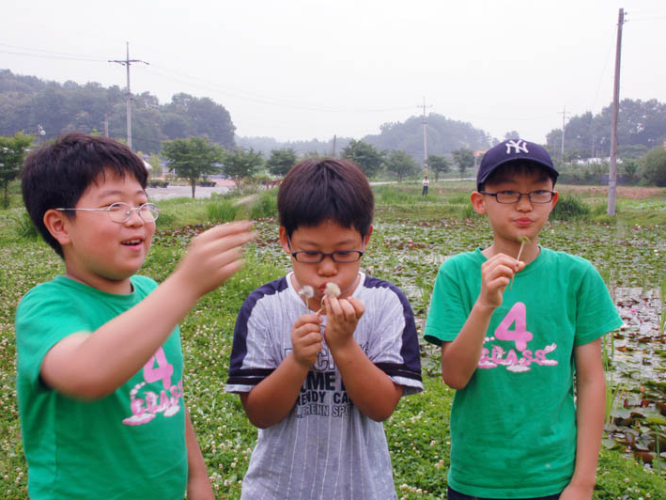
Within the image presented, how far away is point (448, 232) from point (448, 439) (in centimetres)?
1049

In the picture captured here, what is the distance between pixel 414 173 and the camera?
55316mm

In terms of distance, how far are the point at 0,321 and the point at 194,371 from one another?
97.3 inches

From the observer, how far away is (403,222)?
17.1m

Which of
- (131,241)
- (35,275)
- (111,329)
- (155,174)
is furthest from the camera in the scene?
(155,174)

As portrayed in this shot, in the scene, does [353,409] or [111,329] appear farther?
[353,409]

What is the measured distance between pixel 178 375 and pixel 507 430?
1.06 metres

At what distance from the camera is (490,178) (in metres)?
1.83

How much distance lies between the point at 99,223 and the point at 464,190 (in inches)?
1427

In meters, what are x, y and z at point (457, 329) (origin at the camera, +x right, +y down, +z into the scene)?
(0.42, 0.27, 1.74)

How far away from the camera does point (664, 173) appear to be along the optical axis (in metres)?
36.2

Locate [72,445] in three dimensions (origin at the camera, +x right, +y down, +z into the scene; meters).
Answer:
(-0.66, 0.50, 1.31)

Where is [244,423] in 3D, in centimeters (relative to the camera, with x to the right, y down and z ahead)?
(-61, 120, 356)

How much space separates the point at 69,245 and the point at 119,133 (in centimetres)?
6335

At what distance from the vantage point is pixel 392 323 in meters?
1.55

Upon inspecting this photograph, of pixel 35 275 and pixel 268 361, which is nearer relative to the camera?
pixel 268 361

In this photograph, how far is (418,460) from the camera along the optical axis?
3138 millimetres

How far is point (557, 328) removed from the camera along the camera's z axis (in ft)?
5.69

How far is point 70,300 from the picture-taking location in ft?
4.41

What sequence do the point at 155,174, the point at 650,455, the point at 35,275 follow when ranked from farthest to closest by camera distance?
1. the point at 155,174
2. the point at 35,275
3. the point at 650,455

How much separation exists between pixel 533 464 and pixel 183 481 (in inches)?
42.5

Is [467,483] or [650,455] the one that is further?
[650,455]

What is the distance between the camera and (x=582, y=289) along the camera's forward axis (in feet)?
5.84
